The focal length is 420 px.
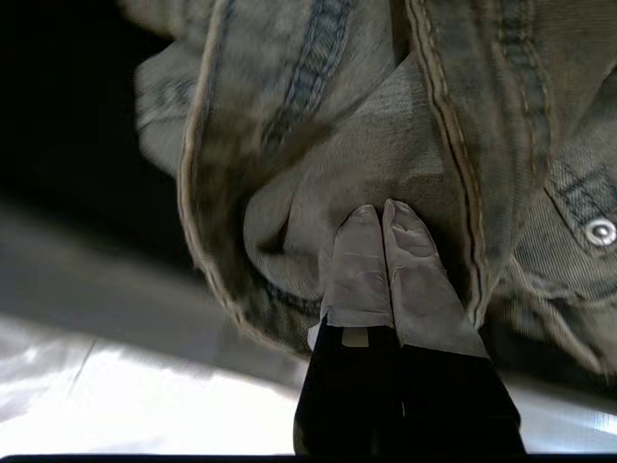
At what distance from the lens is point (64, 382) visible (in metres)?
0.544

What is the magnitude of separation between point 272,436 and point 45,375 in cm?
29.2

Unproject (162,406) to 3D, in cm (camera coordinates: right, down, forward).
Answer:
(-17.7, 21.5, 52.9)

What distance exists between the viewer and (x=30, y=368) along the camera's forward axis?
0.551 meters

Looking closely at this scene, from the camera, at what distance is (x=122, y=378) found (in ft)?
1.773

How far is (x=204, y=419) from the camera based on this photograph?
20.54 inches

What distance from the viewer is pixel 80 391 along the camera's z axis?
0.540 meters

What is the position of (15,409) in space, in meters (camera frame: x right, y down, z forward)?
(-0.354, 0.216, 0.539)

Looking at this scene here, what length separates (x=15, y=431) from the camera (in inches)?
20.95

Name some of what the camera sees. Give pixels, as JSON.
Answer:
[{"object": "denim garment", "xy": [383, 128]}]

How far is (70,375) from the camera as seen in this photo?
54.5cm

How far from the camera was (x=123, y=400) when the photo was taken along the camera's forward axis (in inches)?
21.02
